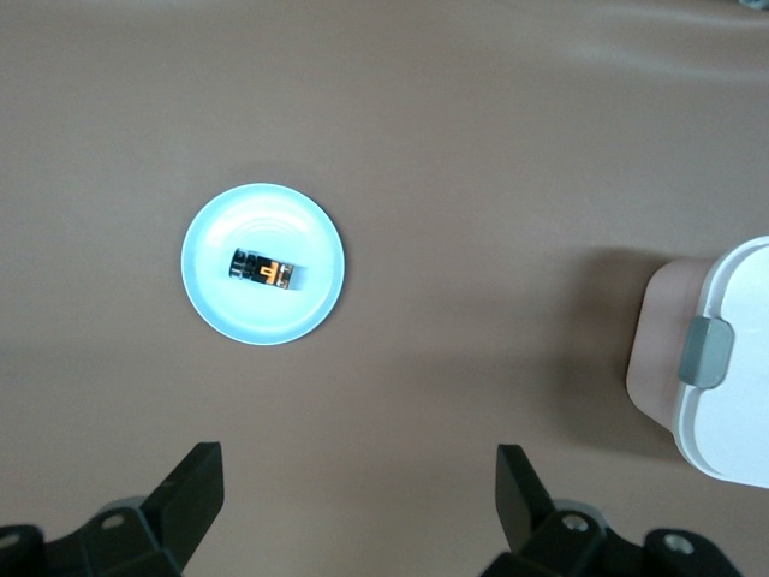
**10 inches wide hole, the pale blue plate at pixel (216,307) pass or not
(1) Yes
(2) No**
1

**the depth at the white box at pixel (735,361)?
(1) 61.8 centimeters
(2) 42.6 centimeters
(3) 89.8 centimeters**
2

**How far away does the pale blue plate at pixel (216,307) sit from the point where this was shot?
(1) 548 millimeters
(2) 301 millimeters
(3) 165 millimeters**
1

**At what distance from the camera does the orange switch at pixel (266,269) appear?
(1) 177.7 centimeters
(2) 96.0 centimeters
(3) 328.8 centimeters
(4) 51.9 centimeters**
4

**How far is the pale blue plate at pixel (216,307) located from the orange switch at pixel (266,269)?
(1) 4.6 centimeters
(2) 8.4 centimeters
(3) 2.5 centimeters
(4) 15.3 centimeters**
2

